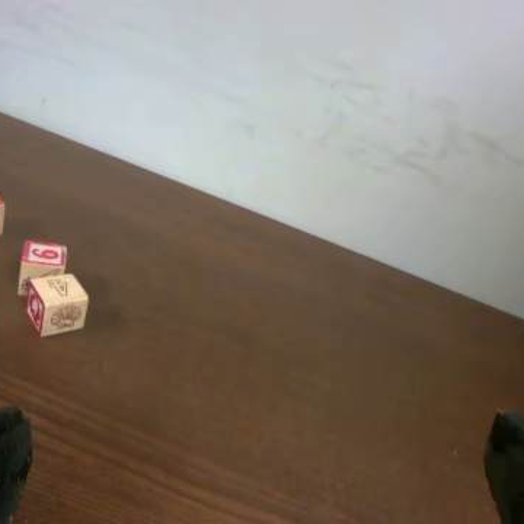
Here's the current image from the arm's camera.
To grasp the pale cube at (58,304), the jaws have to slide left.
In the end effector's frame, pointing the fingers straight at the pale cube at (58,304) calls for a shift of 5.3 inches left and 3.5 inches down.
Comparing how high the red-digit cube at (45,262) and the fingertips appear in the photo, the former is higher.
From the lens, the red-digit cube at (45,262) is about 13.7 inches away.
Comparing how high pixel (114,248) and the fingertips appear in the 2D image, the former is higher.
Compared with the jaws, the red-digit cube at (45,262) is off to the left.
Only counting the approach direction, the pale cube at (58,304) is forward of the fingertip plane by 8.1 inches.
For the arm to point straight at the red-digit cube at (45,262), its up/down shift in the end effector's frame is 2.9 inches down.
